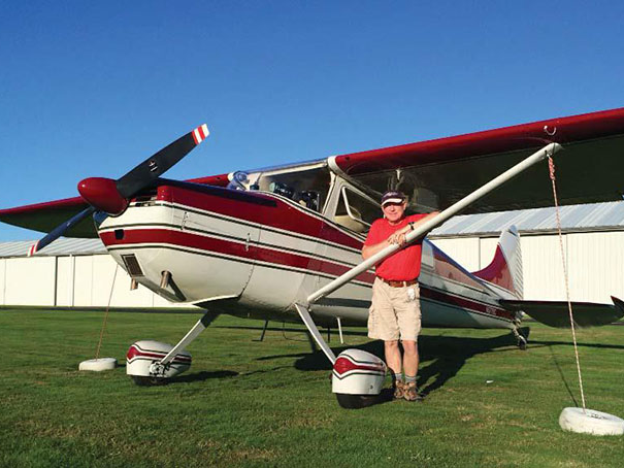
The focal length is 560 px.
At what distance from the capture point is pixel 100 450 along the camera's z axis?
313 cm

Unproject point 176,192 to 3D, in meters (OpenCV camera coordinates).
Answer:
(-1.19, -0.37, 4.95)

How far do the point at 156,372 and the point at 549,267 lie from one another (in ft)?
82.8

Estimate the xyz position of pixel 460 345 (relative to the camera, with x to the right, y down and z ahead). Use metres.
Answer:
(2.82, 2.12, 10.61)

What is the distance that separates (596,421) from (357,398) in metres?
1.72

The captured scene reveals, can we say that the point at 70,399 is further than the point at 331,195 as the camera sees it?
No

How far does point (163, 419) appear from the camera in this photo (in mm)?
3985

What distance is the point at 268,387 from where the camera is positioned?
5.53 metres

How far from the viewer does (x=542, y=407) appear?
4.58 meters

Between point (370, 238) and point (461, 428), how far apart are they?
2.03 meters

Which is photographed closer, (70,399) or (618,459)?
(618,459)

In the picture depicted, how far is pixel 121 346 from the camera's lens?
32.0 ft

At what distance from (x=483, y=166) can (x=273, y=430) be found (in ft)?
14.2

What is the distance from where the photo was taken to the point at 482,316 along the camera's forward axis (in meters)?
9.42

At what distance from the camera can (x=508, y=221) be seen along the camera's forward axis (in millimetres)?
30326

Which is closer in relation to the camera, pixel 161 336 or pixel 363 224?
pixel 363 224

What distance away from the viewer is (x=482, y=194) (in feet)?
16.3

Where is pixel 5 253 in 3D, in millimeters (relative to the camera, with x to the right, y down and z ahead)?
(-25559, 1592, 46838)

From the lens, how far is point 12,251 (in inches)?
1860

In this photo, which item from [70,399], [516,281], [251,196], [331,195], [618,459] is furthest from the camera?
[516,281]

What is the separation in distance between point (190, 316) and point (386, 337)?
1959 cm

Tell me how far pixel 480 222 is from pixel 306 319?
27199mm

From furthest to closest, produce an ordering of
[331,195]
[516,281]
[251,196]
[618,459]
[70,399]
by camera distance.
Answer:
[516,281], [331,195], [251,196], [70,399], [618,459]
